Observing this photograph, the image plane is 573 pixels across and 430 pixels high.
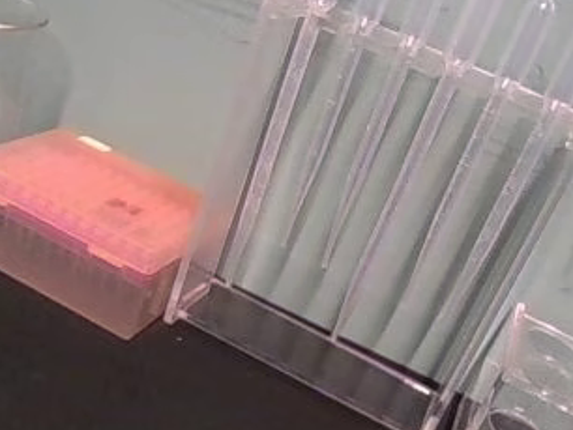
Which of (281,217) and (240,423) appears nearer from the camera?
(240,423)

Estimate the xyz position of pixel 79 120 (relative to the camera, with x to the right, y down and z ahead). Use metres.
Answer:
(-0.127, -0.058, 0.467)

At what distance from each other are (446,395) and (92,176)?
8.75 inches

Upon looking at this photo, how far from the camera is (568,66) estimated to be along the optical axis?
353mm

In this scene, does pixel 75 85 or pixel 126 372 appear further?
pixel 75 85

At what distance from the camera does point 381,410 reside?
0.388 meters

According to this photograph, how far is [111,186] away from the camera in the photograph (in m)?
0.408

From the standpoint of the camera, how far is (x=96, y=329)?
0.377m

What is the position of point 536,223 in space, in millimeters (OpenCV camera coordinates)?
(118, 4, 340)

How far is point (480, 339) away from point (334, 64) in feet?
0.539

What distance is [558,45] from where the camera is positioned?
35.5 cm

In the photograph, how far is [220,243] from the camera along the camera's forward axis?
43.4cm

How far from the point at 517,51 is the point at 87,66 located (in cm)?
25.1

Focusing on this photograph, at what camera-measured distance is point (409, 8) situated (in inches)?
14.64

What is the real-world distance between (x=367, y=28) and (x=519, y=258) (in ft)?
0.433

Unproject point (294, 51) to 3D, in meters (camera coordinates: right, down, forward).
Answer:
(0.005, -0.086, 0.394)

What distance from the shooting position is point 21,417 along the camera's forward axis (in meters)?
0.309

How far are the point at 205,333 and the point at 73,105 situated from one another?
0.554 feet

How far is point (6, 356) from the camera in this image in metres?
0.339

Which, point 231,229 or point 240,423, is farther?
point 231,229

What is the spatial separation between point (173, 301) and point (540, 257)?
0.199 m
